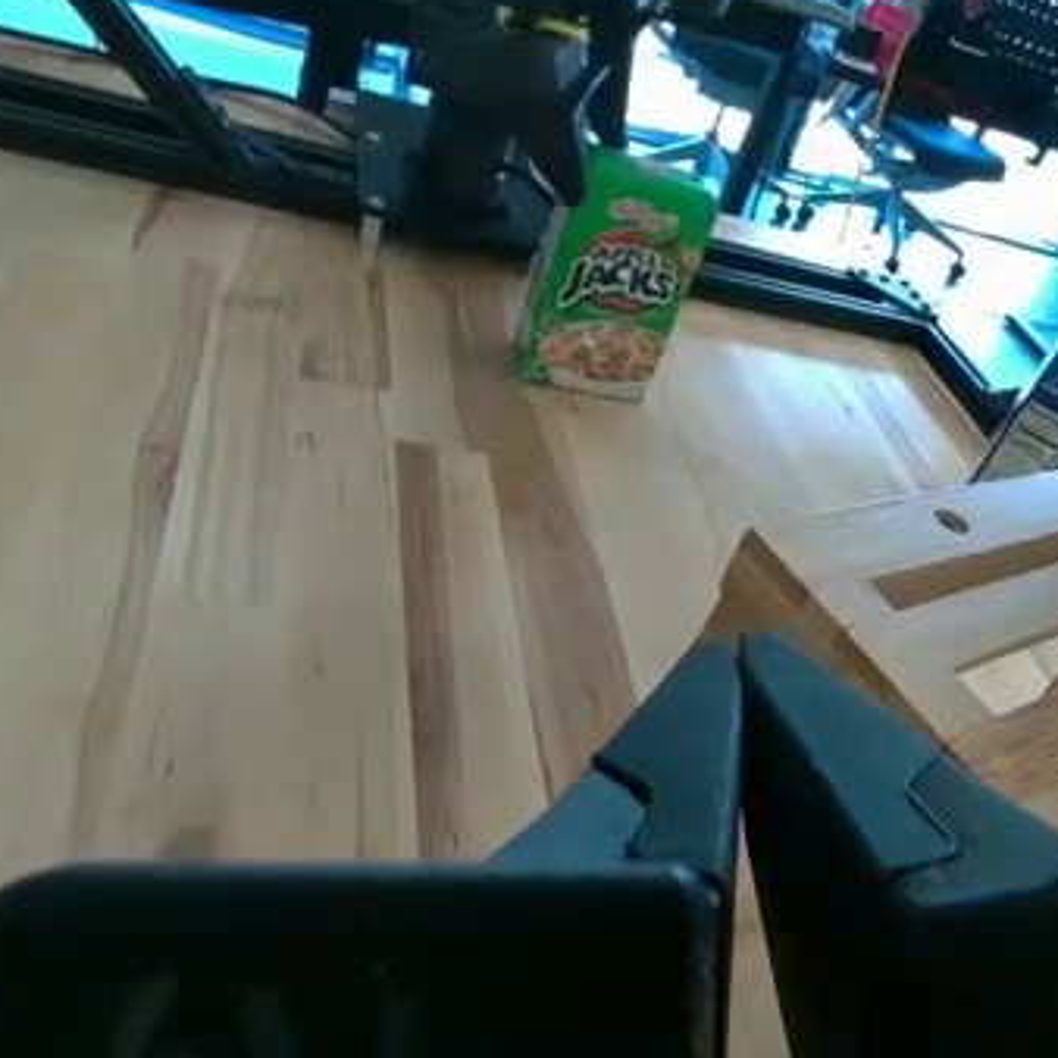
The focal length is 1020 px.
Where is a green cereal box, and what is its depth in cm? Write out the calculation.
Pixel: (624, 242)
Edge pixels: (566, 385), (655, 165)
Apparent size = √((655 − 566)² + (385 − 165)²) = 237 px
Real size ≈ 12.7 cm
Depth = focal length × real size / apparent size = 1020 × 12.7 / 237 = 54.7 cm
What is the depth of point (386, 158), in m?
0.655
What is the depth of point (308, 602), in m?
0.375
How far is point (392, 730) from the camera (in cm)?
34.3
